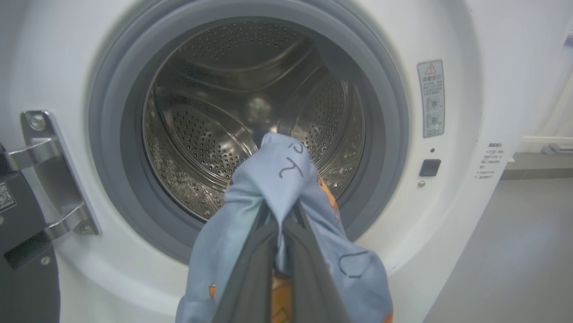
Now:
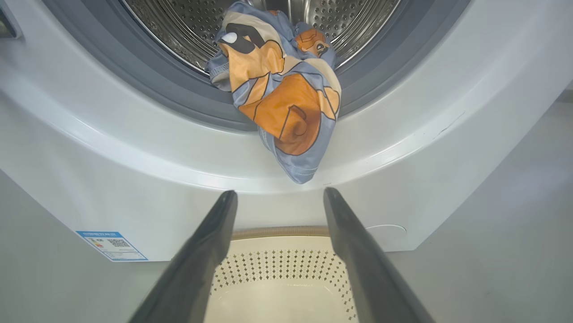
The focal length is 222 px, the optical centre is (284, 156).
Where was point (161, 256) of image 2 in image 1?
out of view
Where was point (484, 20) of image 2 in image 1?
[403, 208]
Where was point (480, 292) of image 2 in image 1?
out of view
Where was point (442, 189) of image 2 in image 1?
[406, 304]
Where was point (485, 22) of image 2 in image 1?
[404, 209]
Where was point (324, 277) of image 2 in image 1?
out of view
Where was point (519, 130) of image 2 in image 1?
[446, 261]
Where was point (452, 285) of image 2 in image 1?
out of view
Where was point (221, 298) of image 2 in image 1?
out of view
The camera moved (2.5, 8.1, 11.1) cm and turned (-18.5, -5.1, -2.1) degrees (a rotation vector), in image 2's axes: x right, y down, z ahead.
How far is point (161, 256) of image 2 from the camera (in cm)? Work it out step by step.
Same point in image 1: out of view, so can't triangulate
Estimated depth ≈ 36.9 cm
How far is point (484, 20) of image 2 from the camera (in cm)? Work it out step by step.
Same point in image 1: (403, 208)
Lens distortion: too large to triangulate
Estimated depth ≈ 15.0 cm
